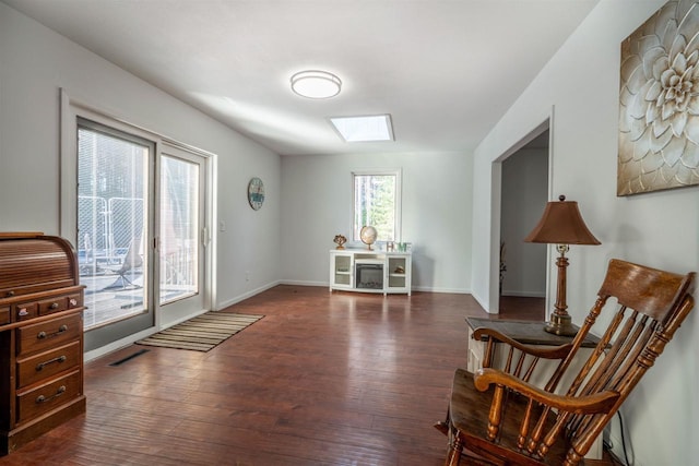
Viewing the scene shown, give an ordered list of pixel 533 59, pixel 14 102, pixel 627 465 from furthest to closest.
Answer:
pixel 533 59, pixel 14 102, pixel 627 465

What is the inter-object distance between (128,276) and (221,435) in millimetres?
2043

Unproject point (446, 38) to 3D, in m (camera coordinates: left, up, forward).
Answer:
(-0.66, 1.34, 2.20)

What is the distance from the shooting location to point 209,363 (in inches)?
105

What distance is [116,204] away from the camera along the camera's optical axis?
2.89m

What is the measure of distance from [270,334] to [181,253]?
1496 millimetres

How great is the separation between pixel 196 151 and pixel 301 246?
9.15 feet

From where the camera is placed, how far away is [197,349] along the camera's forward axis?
9.70 feet

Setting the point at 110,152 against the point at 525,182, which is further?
the point at 525,182

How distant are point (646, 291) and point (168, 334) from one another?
3.78 metres

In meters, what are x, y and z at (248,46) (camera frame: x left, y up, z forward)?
(0.74, 1.36, 2.34)

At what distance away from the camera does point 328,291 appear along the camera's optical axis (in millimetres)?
5664

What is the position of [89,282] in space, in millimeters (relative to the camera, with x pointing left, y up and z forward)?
(2183, -412, 2688)

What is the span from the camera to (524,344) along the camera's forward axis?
5.55 ft

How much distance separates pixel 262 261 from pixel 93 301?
9.68 ft

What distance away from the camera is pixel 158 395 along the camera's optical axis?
216 centimetres

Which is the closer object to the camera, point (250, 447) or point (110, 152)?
point (250, 447)

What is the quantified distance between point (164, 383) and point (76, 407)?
50cm

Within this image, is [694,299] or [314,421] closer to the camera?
[694,299]

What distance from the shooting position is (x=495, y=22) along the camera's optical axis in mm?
2020

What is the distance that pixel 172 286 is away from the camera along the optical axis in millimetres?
3689

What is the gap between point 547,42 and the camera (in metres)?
2.21

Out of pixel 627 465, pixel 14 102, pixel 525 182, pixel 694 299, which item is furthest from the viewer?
pixel 525 182
